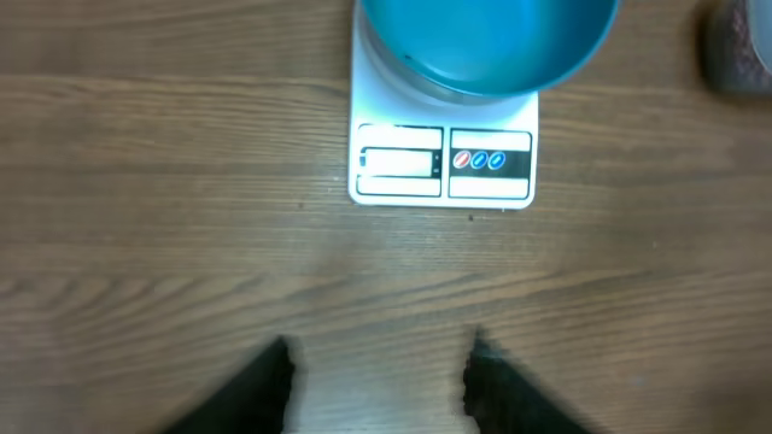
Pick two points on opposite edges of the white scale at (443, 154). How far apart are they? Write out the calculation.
Real size ≈ 15.2 cm
Edges: (351, 103), (538, 109)
Apparent size = √((538 − 351)² + (109 − 103)²) = 187 px
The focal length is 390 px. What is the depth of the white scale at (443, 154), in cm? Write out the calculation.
Depth = focal length × real size / apparent size = 390 × 15.2 / 187 = 31.7 cm
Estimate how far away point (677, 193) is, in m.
0.349
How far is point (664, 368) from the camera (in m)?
0.340
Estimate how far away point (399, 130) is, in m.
0.309
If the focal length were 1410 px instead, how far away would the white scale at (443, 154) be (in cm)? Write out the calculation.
Depth = focal length × real size / apparent size = 1410 × 15.2 / 187 = 114.6 cm
